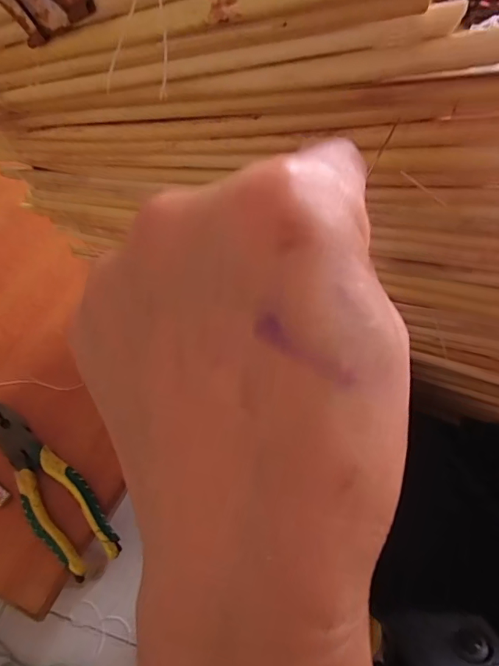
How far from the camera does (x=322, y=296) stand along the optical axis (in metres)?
0.082

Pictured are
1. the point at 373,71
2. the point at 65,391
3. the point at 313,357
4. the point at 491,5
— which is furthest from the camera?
the point at 491,5

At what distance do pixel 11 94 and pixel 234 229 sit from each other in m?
0.240

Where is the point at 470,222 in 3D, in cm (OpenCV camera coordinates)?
(8.9, -4.4, 18.7)

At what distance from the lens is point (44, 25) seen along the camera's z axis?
7.87 inches

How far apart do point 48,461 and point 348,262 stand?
0.403m

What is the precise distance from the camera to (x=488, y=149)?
0.520 ft

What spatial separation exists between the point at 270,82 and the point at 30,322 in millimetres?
404

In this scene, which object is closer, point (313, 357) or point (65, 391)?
point (313, 357)

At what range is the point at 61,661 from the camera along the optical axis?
1.751 ft

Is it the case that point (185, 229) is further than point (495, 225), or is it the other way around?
point (495, 225)

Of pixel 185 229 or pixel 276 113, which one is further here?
pixel 276 113

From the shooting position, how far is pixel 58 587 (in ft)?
1.245

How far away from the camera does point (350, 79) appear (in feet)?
0.523

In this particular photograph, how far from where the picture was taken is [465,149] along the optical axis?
162mm

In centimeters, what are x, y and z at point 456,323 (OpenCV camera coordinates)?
(11.8, -0.5, 26.0)

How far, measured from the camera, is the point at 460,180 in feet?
0.561

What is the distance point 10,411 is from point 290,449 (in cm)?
43.5

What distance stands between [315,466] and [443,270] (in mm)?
174

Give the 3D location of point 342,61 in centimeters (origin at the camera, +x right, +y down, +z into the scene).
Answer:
(3.1, -9.0, 15.8)

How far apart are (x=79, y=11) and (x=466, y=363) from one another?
26.9cm

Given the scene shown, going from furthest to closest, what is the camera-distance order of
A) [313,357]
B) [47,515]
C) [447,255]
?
[47,515]
[447,255]
[313,357]

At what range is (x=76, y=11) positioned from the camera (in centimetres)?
18.3
